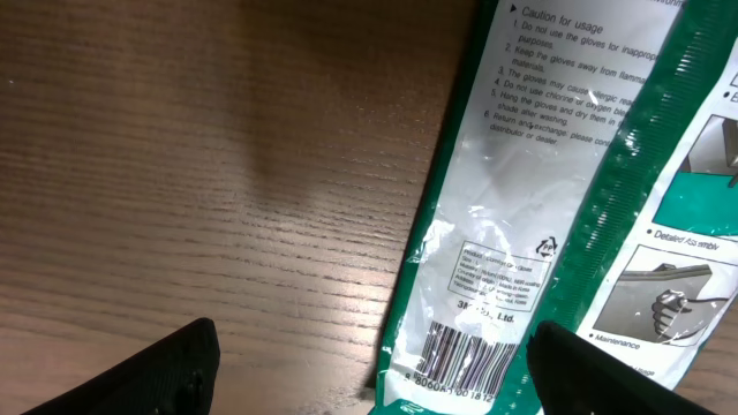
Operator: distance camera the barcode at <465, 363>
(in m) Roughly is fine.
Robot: approximately 0.16m
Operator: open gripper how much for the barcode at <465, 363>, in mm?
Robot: approximately 35mm
